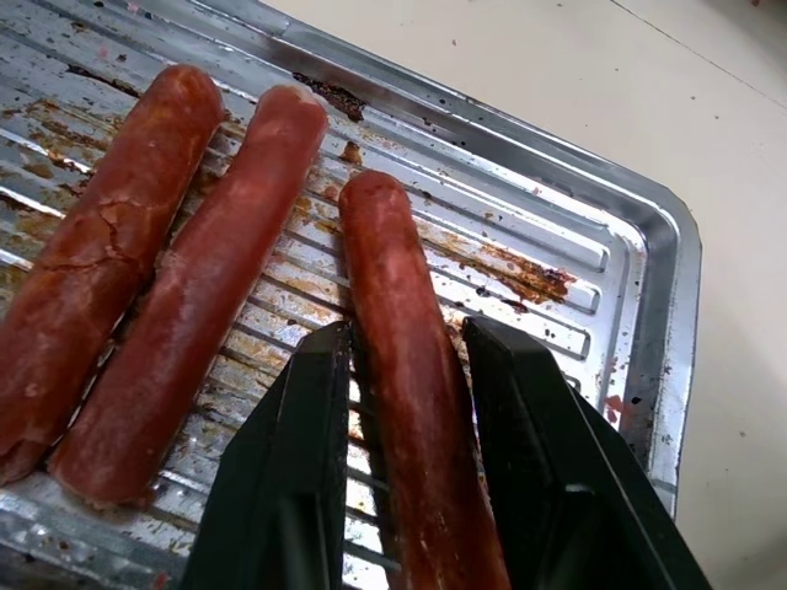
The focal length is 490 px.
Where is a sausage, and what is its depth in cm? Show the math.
Position in the image: (412, 381)
Endpoints: (374, 393), (464, 374)
Size in the image = √((464 − 374)² + (393 − 374)²) = 92 px
True size ≈ 1.8 cm
Distance = focal length × true size ÷ size in the image = 490 × 1.8 ÷ 92 = 9.6 cm
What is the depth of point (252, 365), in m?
0.101
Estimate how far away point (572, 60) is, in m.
0.170
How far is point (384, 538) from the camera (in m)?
0.095
